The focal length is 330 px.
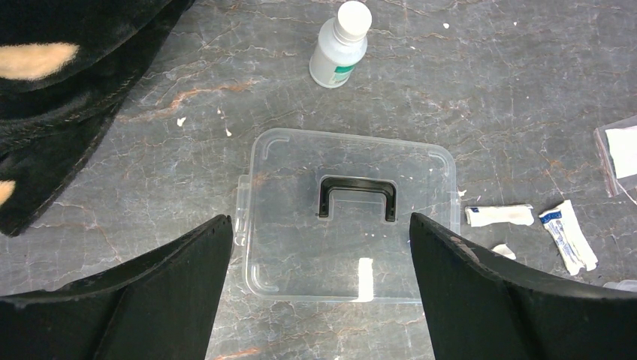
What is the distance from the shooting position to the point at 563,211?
1.276 feet

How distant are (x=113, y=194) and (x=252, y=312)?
6.88 inches

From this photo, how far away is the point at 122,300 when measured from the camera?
0.221 ft

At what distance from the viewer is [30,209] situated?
286 millimetres

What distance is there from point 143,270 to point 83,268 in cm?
28.1

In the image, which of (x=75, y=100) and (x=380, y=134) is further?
(x=380, y=134)

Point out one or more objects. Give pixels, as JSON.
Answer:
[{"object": "clear lid", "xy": [285, 247]}]

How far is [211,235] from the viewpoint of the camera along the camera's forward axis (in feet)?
0.40

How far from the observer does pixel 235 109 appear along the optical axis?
0.34 meters

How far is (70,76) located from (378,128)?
0.915 ft

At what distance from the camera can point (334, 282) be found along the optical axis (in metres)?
0.34

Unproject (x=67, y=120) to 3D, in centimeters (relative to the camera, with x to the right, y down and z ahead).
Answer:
(-21.9, -5.2, 27.5)

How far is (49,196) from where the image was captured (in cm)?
29.2

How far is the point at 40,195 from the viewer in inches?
11.39

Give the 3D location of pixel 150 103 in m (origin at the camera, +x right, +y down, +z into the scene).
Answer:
(-0.172, -0.077, 0.320)

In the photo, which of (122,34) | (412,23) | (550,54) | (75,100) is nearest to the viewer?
(122,34)

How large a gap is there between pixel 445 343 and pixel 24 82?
1.005 feet

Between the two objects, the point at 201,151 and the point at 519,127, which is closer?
the point at 201,151
